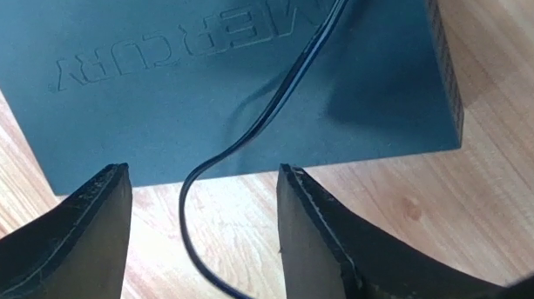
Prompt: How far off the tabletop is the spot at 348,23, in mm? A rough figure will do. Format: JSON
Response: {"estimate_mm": 30}

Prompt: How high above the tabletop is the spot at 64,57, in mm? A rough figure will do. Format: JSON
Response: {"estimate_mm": 28}

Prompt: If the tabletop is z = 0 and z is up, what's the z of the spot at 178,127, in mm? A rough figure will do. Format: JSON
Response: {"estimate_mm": 28}

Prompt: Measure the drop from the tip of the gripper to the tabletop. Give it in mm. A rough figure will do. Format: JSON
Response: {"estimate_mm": 62}

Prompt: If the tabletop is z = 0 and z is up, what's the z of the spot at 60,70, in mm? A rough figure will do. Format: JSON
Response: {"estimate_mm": 28}

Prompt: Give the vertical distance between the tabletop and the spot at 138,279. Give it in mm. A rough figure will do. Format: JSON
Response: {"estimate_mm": 0}

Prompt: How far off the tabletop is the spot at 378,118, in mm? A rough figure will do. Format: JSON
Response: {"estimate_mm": 29}

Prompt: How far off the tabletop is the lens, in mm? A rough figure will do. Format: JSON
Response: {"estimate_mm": 178}

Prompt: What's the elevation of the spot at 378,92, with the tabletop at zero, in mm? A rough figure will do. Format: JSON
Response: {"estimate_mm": 29}

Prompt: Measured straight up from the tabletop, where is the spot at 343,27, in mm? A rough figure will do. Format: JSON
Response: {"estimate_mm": 29}

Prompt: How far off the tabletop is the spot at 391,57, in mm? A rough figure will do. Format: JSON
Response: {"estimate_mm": 30}

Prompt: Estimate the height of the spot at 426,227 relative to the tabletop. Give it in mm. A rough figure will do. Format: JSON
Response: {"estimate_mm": 0}

